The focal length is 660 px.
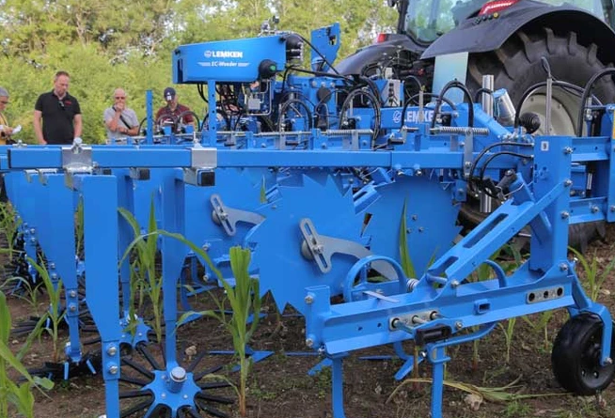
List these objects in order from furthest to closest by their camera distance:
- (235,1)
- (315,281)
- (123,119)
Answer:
(235,1) → (123,119) → (315,281)

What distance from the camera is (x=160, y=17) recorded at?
1258 inches

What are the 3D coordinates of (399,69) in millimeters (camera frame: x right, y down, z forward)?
(739, -1128, 5383)

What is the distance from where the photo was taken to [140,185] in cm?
327

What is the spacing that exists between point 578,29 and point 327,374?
3.14m

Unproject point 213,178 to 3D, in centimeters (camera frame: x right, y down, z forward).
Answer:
(-29, -9, 208)

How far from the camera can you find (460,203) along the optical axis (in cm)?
307

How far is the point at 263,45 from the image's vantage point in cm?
519

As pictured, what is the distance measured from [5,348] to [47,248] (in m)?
0.91

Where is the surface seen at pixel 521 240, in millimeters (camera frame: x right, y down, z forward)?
(1312, 197, 4070)

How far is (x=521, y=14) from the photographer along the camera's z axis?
4.17m

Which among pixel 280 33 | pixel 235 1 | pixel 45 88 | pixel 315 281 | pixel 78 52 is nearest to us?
pixel 315 281

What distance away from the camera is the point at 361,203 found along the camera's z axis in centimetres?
289

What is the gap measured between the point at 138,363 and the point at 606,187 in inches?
85.8

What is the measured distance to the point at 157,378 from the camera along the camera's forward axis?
7.77ft

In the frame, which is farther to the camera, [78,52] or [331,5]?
[331,5]

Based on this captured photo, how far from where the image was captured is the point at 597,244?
492cm

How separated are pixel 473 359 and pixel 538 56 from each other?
223 cm

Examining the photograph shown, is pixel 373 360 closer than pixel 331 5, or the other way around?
pixel 373 360

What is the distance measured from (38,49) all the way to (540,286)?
2785 centimetres

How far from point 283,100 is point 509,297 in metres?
3.53

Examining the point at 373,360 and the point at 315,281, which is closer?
the point at 315,281

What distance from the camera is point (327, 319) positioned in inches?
79.7
